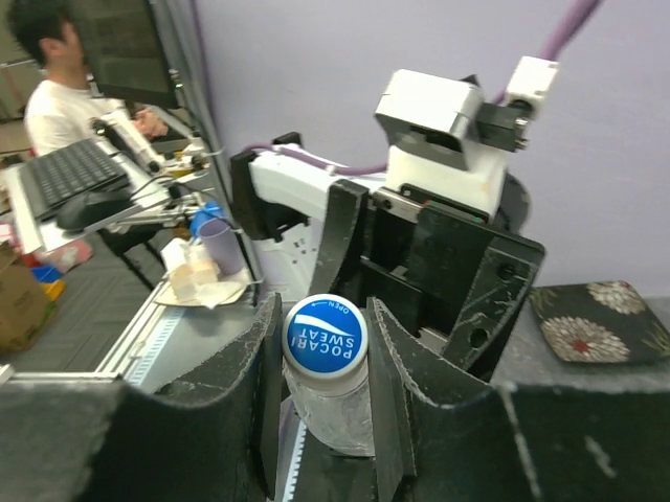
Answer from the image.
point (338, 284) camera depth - 9.6 in
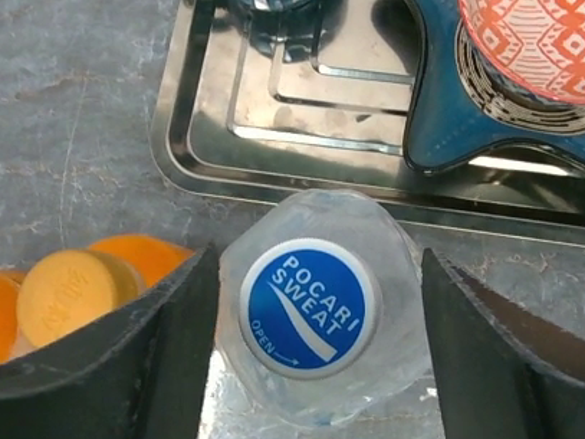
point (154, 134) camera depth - 13.1 in
